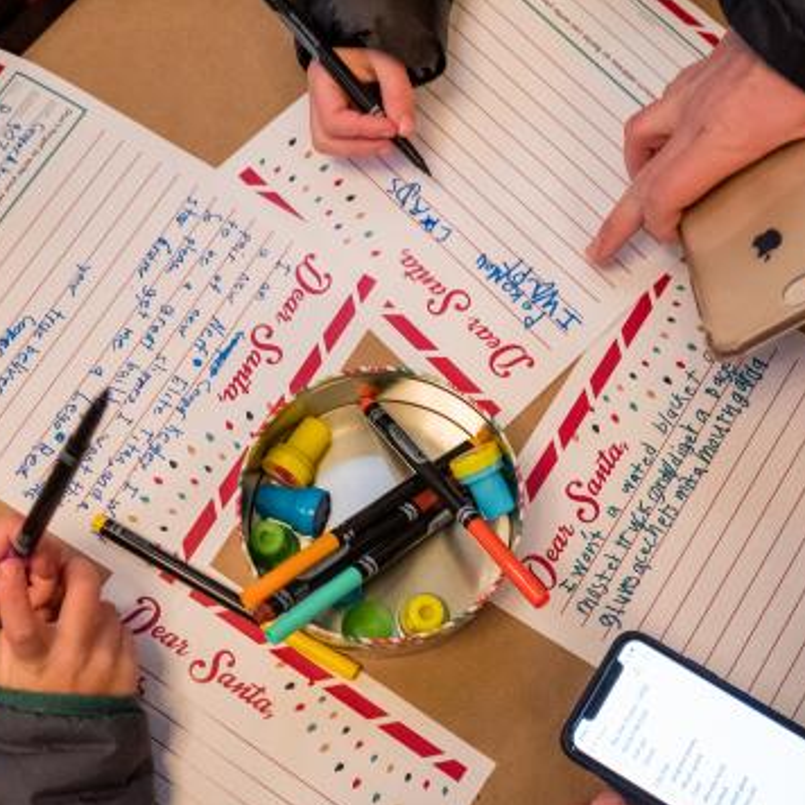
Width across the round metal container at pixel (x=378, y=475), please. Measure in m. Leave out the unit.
0.143

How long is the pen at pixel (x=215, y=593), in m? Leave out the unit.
0.151

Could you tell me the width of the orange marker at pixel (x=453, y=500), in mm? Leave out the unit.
9

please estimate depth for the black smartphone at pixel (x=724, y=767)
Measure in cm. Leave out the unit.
65.2

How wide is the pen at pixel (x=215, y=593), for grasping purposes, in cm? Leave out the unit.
0.9

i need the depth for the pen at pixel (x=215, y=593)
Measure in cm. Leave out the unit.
67.0

